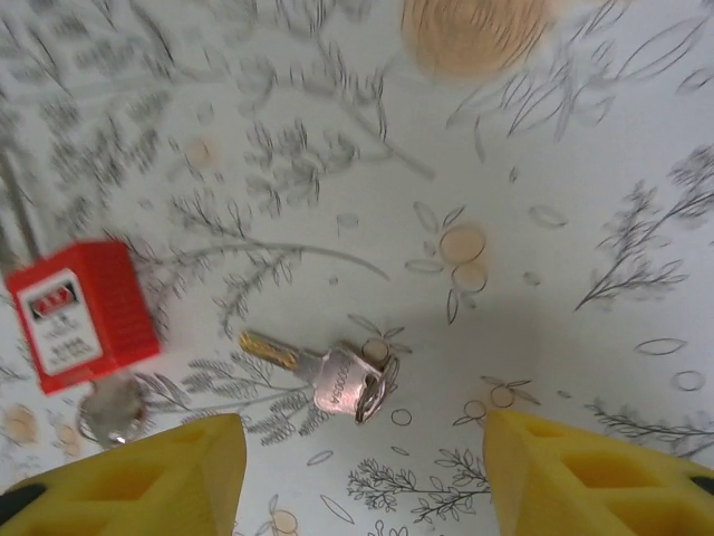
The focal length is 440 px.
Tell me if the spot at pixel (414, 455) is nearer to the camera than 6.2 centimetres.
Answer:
no
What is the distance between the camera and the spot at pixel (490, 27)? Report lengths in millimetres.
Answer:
119 millimetres from the camera.
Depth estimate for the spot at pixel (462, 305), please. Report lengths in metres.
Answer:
About 0.129 metres.
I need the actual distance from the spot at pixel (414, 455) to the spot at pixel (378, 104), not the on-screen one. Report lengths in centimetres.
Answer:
It comes to 10.9 centimetres.
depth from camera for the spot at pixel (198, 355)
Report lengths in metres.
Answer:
Its depth is about 0.157 metres.
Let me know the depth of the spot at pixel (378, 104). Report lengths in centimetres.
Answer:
It's about 13.0 centimetres away.
